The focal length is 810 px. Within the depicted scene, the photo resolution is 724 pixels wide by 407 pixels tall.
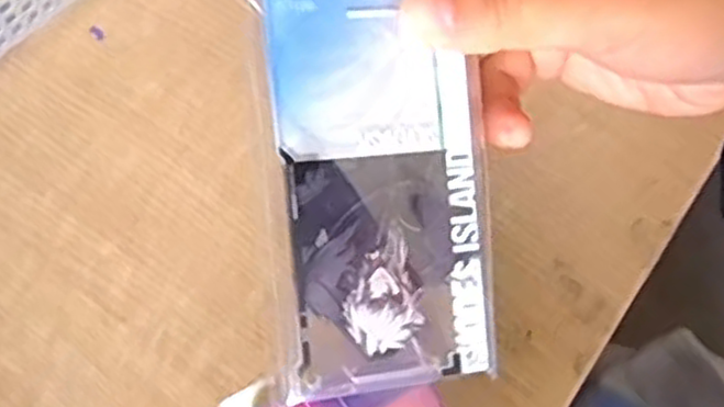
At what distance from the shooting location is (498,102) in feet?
0.727

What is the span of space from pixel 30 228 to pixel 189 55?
0.125 metres

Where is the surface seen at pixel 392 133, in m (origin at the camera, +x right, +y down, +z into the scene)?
(0.008, -0.018, 0.201)

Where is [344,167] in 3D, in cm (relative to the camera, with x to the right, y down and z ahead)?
(-0.4, -0.9, 19.9)

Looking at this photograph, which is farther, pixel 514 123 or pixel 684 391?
pixel 684 391

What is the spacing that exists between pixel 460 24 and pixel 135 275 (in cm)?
26.4

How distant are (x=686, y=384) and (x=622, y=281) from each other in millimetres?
187

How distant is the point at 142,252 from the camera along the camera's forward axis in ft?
1.336

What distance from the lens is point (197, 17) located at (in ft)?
1.491

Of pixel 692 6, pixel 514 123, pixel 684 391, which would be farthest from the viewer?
pixel 684 391

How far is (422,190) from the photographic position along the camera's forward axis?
20.4cm

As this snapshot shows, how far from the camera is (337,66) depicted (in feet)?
0.643

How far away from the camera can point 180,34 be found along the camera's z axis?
1.479ft

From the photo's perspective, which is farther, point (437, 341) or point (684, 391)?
point (684, 391)

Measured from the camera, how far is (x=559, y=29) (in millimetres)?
188

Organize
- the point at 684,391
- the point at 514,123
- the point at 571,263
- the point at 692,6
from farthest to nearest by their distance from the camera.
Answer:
the point at 684,391 > the point at 571,263 > the point at 514,123 > the point at 692,6

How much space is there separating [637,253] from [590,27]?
10.15 inches

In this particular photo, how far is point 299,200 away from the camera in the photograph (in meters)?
0.195

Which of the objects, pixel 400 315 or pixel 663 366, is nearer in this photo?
pixel 400 315

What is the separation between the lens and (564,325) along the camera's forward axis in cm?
39.9

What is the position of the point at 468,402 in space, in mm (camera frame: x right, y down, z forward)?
(50, 93, 380)

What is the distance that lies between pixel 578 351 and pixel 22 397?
0.266 metres

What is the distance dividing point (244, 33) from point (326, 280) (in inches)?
11.04
